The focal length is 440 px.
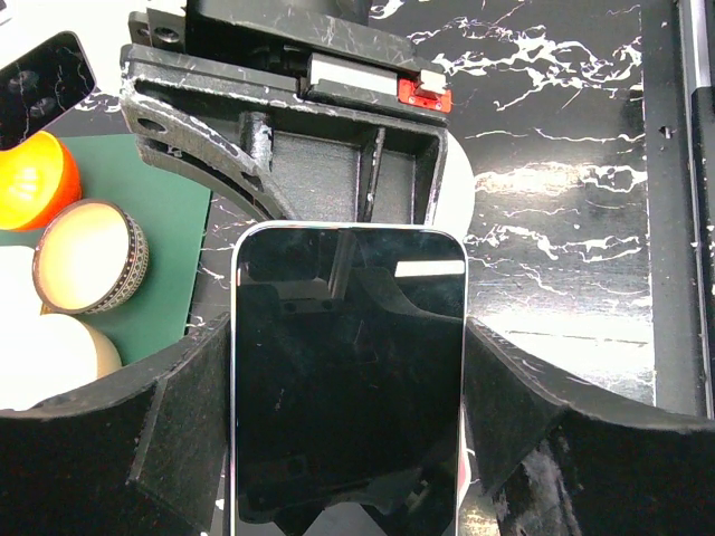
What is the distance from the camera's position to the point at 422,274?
13.1 centimetres

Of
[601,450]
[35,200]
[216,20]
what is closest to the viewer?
[601,450]

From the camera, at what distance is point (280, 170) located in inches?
5.56

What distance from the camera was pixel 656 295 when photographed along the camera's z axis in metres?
0.338

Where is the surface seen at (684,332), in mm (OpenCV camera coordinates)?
(246, 46, 326)

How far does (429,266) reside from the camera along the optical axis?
131 millimetres

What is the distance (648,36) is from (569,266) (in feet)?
0.745

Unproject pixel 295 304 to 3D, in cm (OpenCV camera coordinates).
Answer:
(-1.8, 0.9, 12.3)

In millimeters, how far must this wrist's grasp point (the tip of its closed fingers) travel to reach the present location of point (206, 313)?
315

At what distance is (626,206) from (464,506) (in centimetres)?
27.2

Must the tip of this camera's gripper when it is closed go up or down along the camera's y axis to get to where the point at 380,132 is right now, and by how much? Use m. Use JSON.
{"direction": "up", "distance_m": 0.064}

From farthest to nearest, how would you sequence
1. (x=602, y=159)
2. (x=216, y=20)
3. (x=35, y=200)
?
(x=35, y=200)
(x=602, y=159)
(x=216, y=20)

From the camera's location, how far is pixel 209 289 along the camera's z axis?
16.98 inches

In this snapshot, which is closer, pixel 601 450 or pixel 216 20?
pixel 601 450

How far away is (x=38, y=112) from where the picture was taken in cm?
14.6

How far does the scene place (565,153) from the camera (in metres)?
0.377

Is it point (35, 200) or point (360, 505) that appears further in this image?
point (35, 200)

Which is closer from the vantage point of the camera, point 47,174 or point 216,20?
point 216,20

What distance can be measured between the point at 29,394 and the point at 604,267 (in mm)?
516

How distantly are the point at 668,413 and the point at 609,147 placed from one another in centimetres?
36.0

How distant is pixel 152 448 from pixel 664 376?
362 millimetres

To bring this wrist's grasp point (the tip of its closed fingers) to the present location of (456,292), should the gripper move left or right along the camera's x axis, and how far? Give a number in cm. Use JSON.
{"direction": "right", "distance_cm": 3.2}

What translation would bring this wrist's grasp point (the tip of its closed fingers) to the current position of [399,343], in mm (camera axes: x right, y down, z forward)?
(14, 2, -19)

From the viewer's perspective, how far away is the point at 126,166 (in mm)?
493

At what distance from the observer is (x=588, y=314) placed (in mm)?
342

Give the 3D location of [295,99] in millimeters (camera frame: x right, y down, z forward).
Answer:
(-19, -51, 129)

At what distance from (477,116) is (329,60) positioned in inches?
12.21
